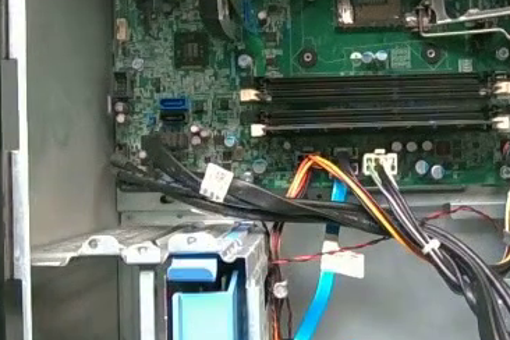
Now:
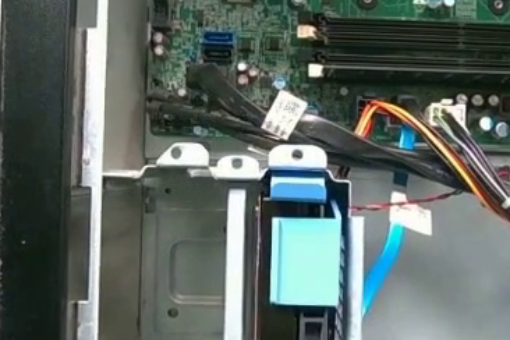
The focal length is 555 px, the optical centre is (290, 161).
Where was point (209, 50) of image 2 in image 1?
[166, 115]
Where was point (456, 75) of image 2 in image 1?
[386, 128]
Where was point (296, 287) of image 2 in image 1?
out of view
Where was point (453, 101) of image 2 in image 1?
[387, 149]
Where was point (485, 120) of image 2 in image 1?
[421, 164]
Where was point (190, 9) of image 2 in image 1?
[148, 77]
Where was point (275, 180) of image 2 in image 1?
[174, 263]
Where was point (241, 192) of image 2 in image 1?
[150, 272]
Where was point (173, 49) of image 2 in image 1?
[135, 114]
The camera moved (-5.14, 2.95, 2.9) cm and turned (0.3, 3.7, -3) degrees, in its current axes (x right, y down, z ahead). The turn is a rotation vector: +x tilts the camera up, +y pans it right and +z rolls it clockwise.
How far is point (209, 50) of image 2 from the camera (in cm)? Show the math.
In image 1: (166, 115)
Lens distortion: small
Corrected for the turn = (166, 115) rotated by (-0.3, -3.7, 3) degrees = (130, 110)
Parallax in x = 130 - 209 = -79 px
Pixels from centre = 130 - 290 = -160 px
Depth = (focal length * move right - pixels from centre * move ahead) / parallax = (555 * (-5.14) - (-160) * 2.9) / (-79) = (-2852.7 - (-464)) / (-79) = -2388.7 / (-79) = 30.2 cm
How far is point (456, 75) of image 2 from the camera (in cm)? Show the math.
In image 1: (386, 128)
Lens distortion: small
Corrected for the turn = (386, 128) rotated by (-0.3, -3.7, 3) degrees = (351, 135)
Parallax in x = 351 - 456 = -105 px
Pixels from centre = 351 - 290 = 61 px
Depth = (focal length * move right - pixels from centre * move ahead) / parallax = (555 * (-5.14) - 61 * 2.9) / (-105) = (-2852.7 - 176.9) / (-105) = -3029.6 / (-105) = 28.9 cm
